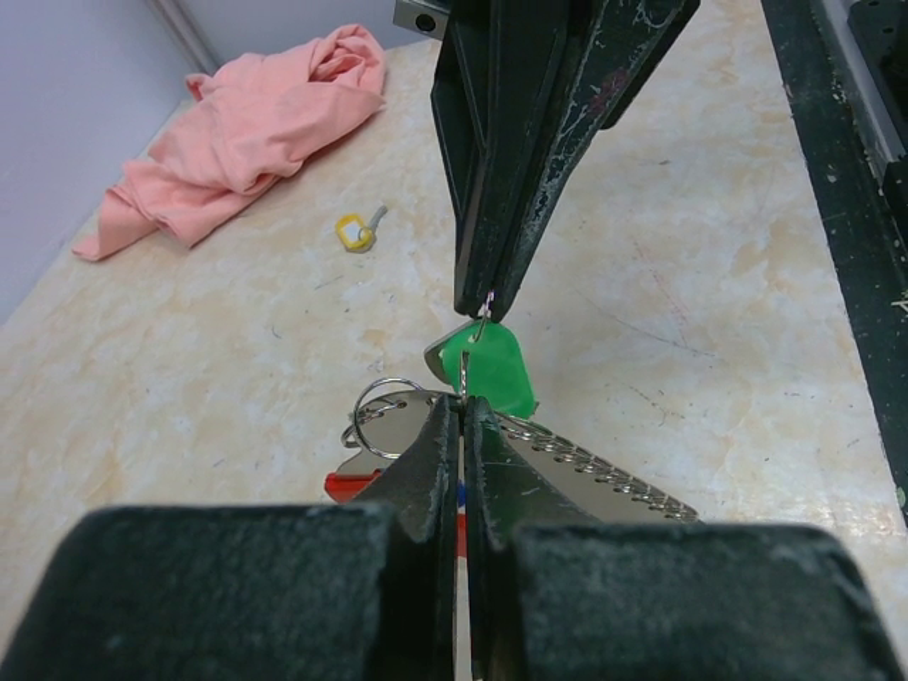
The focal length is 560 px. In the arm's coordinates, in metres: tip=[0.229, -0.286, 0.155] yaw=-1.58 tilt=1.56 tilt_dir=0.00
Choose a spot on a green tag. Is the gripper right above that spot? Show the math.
Green tag: pixel (497, 369)
Going straight down, the gripper lands at: (578, 569)
Gap right in the picture ≈ 0.010 m, ignoring height (the point only appears left of the landing spot because of the viewpoint)
Gap up in the picture ≈ 0.011 m
Picture right, in the arm's axes = (cos(yaw), sin(yaw)) = (cos(-1.58), sin(-1.58)) = (-0.009, -1.000)
Picture up, in the arm's axes = (-sin(yaw), cos(yaw)) = (1.000, -0.009)
Move = gap right × picture right + gap up × picture up = 0.010 × (-0.009, -1.000) + 0.011 × (1.000, -0.009) = (0.011, -0.010) m
Target = tip + move = (0.229, -0.286) + (0.011, -0.010) = (0.240, -0.296) m
Length of the move = √(0.011² + (-0.010)²) = 0.015 m
Lined up (within 0.02 m)? 0.015 < 0.02, so yes
